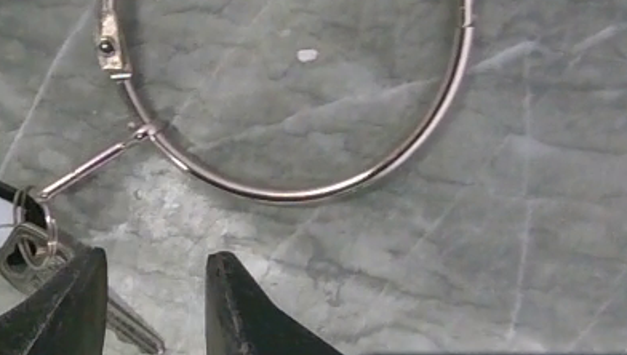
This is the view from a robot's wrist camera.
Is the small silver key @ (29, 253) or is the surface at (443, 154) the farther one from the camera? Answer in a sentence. Of the pair the small silver key @ (29, 253) and the surface at (443, 154), the one farther out is the small silver key @ (29, 253).
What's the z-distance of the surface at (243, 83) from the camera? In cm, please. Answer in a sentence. The surface at (243, 83) is at a depth of 16.4 centimeters.
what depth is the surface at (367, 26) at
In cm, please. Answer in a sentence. The surface at (367, 26) appears at a camera distance of 15.7 centimeters.
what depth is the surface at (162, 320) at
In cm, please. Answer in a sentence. The surface at (162, 320) sits 18.7 centimeters from the camera.
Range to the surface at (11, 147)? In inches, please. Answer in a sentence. In this image, the depth of the surface at (11, 147) is roughly 7.1 inches.
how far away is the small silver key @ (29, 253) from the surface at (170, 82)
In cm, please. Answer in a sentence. The real-world distance between the surface at (170, 82) and the small silver key @ (29, 253) is approximately 6.8 centimeters.
